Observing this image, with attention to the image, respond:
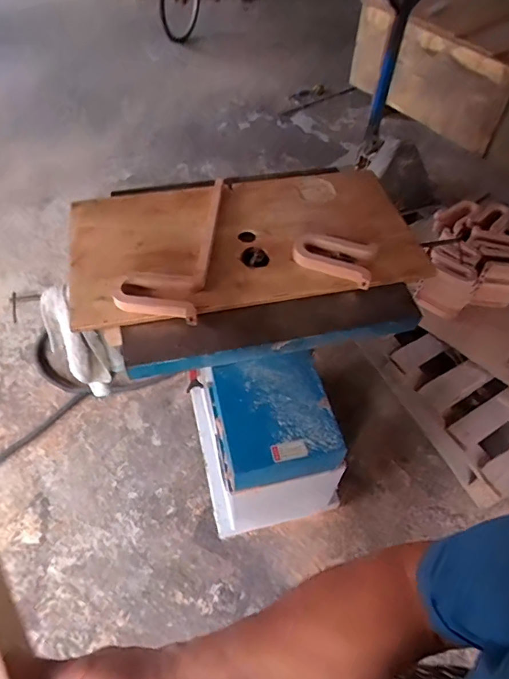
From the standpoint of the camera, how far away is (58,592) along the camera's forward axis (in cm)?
122.8

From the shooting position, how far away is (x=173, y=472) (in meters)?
1.50

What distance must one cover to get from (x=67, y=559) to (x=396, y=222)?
1.32 metres

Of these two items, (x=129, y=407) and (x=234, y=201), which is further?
(x=129, y=407)

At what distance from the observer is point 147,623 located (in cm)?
121.5

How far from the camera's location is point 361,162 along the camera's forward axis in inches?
87.08

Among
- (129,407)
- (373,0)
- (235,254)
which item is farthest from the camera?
(373,0)

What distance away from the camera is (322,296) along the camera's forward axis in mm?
1021

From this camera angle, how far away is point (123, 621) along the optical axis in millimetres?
1221

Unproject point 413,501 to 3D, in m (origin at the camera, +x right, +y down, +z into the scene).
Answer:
(0.535, 0.545, 1.506)

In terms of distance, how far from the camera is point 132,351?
0.93 meters

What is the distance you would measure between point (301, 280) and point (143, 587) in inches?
39.60

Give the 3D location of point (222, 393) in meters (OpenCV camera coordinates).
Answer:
(-0.080, 0.133, 1.114)

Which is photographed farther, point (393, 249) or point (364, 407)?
point (364, 407)

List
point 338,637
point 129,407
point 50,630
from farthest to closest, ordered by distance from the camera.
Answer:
point 129,407
point 50,630
point 338,637

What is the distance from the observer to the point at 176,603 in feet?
4.21

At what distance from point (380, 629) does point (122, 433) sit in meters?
1.34

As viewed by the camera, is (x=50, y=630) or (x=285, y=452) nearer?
(x=285, y=452)

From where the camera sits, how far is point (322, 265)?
1008 millimetres

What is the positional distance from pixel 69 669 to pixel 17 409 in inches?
55.92

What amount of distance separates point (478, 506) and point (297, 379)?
853 millimetres

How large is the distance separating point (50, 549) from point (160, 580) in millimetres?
342

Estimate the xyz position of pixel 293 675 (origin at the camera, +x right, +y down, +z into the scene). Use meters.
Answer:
(0.032, 0.274, 0.366)
